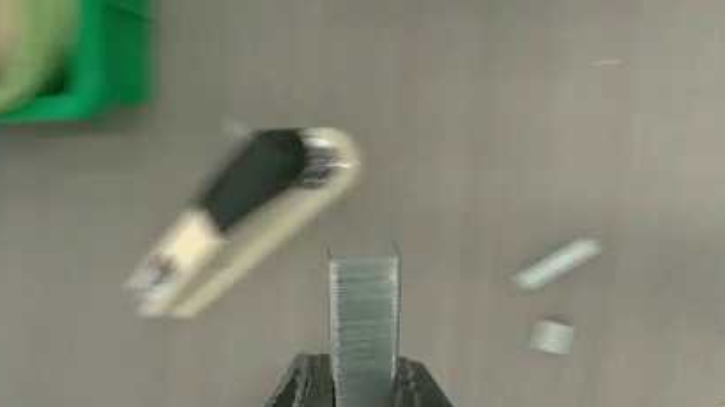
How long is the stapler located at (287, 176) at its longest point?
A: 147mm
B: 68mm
A
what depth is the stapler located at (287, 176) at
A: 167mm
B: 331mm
B
